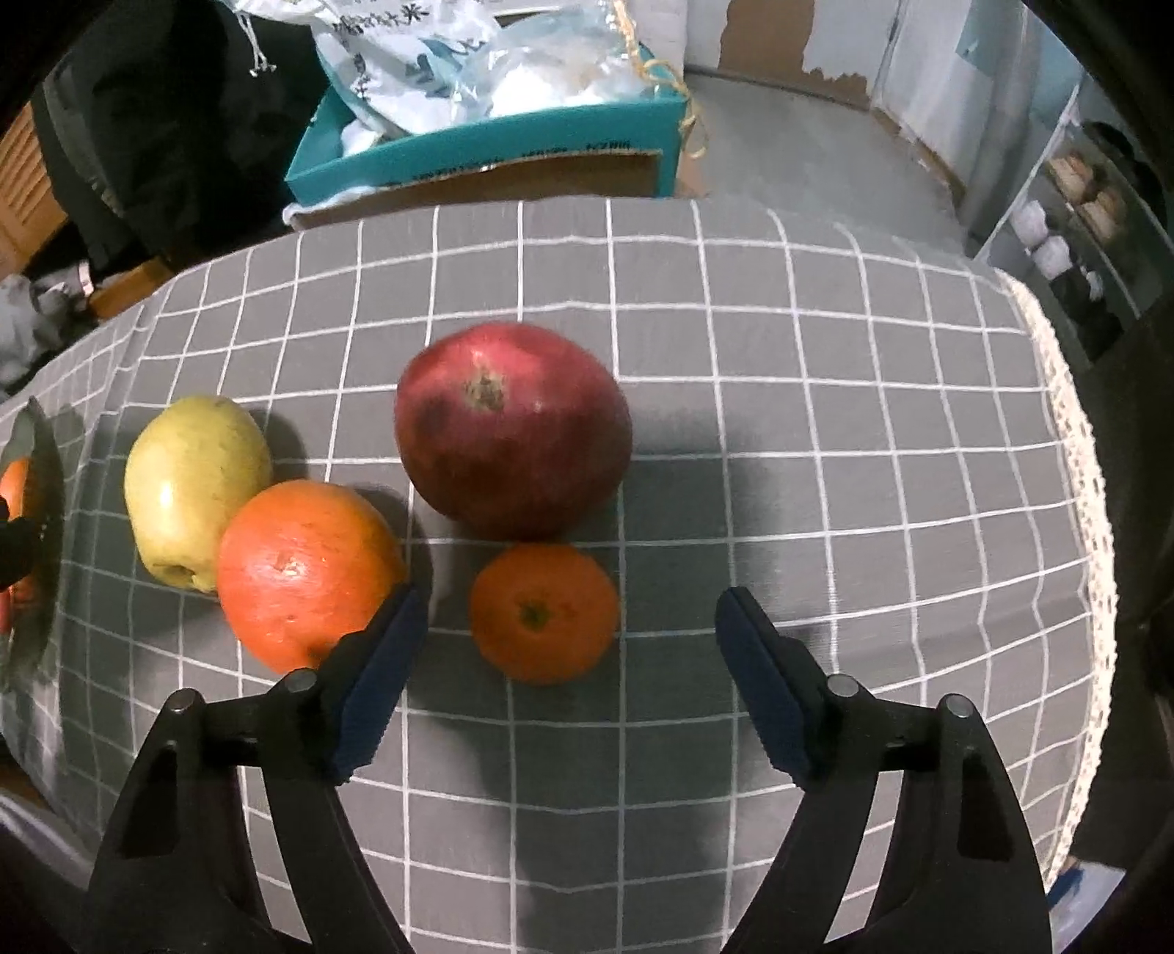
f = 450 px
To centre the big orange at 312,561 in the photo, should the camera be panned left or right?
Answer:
left
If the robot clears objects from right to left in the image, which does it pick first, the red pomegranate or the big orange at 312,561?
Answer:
the red pomegranate
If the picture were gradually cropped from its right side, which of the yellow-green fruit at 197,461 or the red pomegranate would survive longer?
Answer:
the yellow-green fruit
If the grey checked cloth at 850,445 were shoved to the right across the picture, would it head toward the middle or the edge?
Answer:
the edge
